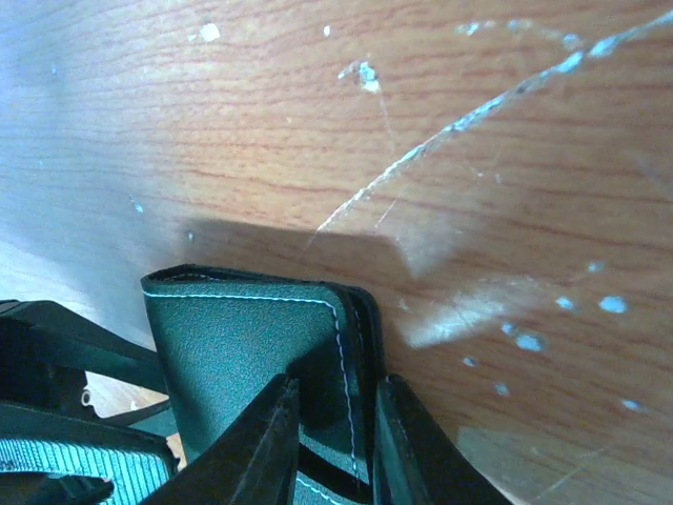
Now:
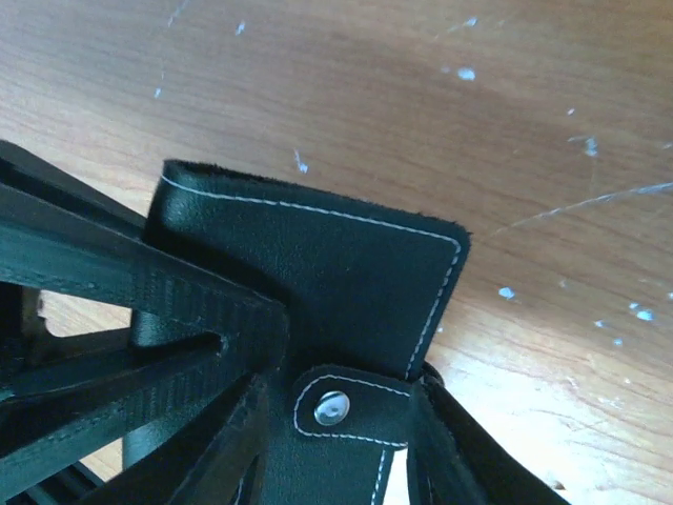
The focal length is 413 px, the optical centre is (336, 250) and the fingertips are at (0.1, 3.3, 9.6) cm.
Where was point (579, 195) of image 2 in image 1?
[380, 162]
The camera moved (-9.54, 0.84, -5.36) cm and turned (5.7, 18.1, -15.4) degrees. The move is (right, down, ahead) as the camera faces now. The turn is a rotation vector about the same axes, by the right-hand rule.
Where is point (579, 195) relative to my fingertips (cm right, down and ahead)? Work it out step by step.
Match in image 1: (380, 162)
Lens distortion: small
Without the rotation = (380, 162) rotated by (-5.7, -18.1, 15.4) degrees = (266, 201)
Parallax in x = 266 - 579 = -313 px
Pixels from centre = 266 - 336 = -70 px
Depth = (focal length * move right - pixels from centre * move ahead) / parallax = (413 * (-9.54) - (-70) * (-5.36)) / (-313) = (-3940.02 - 375.2) / (-313) = -4315.22 / (-313) = 13.8 cm
Right of the camera = (x - centre x) * depth / focal length = (579 - 336) * 13.8 / 413 = 8.1 cm
Down from the camera = (y - centre y) * depth / focal length = (195 - 250) * 13.8 / 413 = -1.8 cm
Offset = (right, down, depth) - fingertips = (8.1, -1.8, 13.8) - (0.1, 3.3, 9.6) = (8.0, -5.1, 4.2) cm
Would the fingertips close on that exact spot? no
